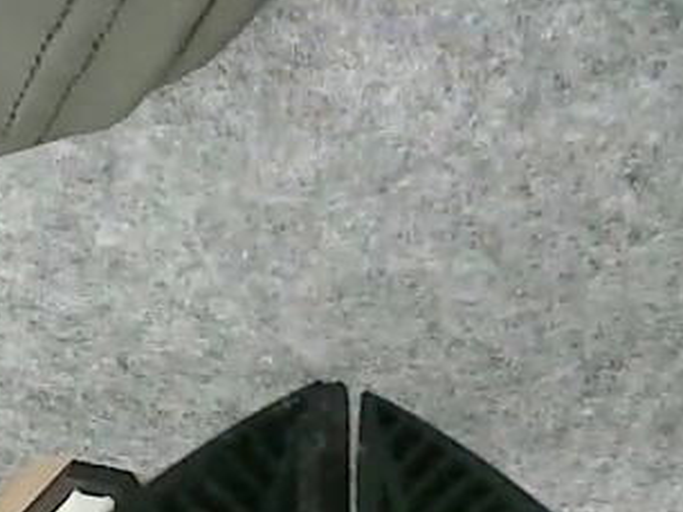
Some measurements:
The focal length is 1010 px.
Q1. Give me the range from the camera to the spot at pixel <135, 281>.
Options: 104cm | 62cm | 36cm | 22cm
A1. 22cm

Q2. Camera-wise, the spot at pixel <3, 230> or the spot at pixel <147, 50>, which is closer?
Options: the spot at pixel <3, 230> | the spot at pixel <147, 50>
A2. the spot at pixel <147, 50>

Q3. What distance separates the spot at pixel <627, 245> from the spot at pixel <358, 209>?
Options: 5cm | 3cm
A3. 5cm

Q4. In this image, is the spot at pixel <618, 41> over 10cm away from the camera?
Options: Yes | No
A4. Yes

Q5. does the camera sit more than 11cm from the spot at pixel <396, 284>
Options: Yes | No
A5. Yes

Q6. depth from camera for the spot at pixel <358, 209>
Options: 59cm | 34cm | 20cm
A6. 20cm

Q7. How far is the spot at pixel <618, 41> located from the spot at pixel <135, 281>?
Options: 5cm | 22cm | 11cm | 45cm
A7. 11cm

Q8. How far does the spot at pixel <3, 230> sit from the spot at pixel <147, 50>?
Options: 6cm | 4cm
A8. 6cm

